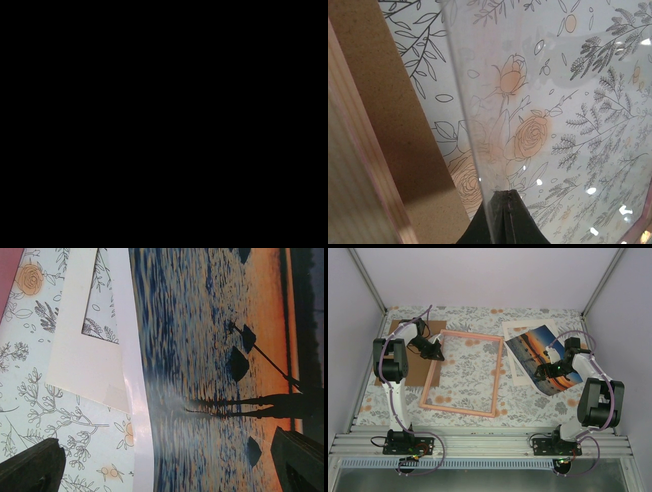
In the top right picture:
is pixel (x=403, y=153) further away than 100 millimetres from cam Nope.
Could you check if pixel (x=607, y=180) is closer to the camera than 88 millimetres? Nope.
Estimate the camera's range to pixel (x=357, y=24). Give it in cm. 6 centimetres.
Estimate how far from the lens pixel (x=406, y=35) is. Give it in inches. 3 inches.
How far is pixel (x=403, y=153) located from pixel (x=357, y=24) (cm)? 4 centimetres.
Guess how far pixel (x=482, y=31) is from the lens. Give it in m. 0.09 metres.
